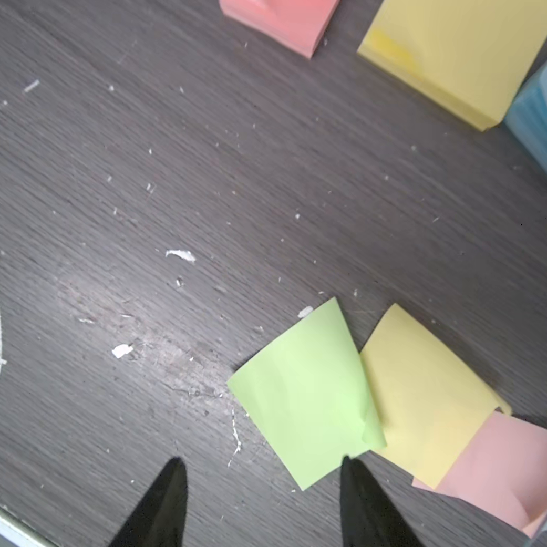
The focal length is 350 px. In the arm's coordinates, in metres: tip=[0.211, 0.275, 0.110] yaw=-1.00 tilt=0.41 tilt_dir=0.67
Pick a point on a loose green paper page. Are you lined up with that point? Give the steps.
Loose green paper page: at (304, 391)
Spot straight below the gripper: (280, 362)
Offset right in the image ≈ 0.013 m
Offset up in the image ≈ -0.015 m
Image right, in the arm's axes = (cos(yaw), sin(yaw)) = (cos(-1.00), sin(-1.00)) = (0.540, -0.841)
Image up, in the arm's axes = (-sin(yaw), cos(yaw)) = (0.841, 0.540)
Move = offset right * image right + offset up * image up = 0.013 * (0.540, -0.841) + (-0.015) * (0.841, 0.540) = (-0.006, -0.019) m
Target = tip + move = (0.211, 0.275) + (-0.006, -0.019) = (0.205, 0.256) m
Length of the move = sqrt((-0.006)^2 + (-0.019)^2) = 0.01992 m
Lined up (within 0.02 m)? 0.01992 < 0.02, so yes
